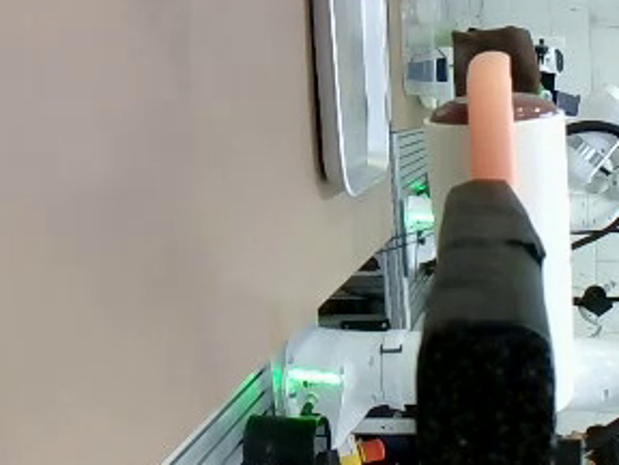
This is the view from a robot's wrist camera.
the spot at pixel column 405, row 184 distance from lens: 2.42 m
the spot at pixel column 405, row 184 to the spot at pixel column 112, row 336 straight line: 2.03 m
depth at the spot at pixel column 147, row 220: 0.49 m
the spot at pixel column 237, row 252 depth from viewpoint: 0.64 m
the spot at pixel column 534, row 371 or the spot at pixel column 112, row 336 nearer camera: the spot at pixel column 534, row 371
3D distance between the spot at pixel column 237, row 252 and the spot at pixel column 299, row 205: 0.18 m
